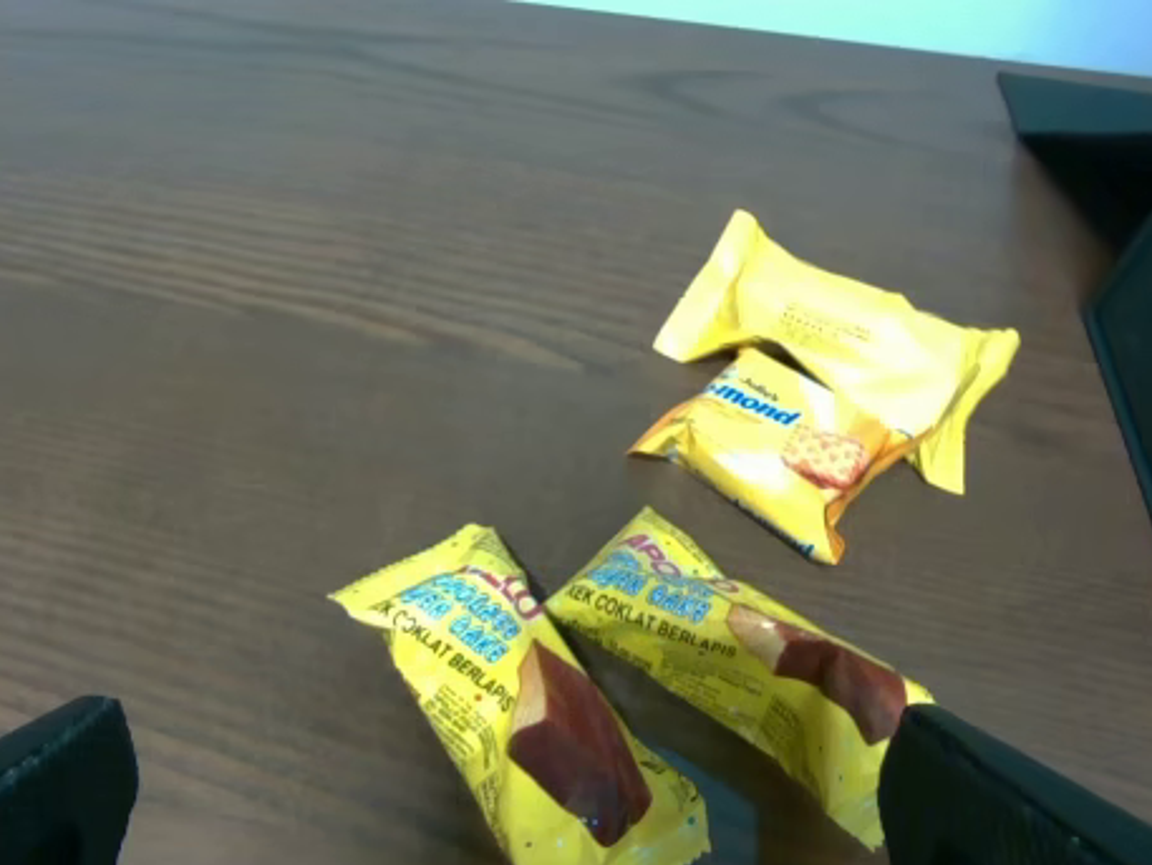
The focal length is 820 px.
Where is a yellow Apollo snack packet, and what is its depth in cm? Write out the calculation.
Position in the image: (913, 364)
Endpoints: (698, 275), (973, 407)
Apparent size = √((973 - 698)² + (407 - 275)²) = 305 px
True size ≈ 10.9 cm
Depth = focal length × true size / apparent size = 820 × 10.9 / 305 = 29.3 cm
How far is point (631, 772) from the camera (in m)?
0.183
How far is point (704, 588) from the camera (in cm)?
22.3
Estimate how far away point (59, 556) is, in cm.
25.3
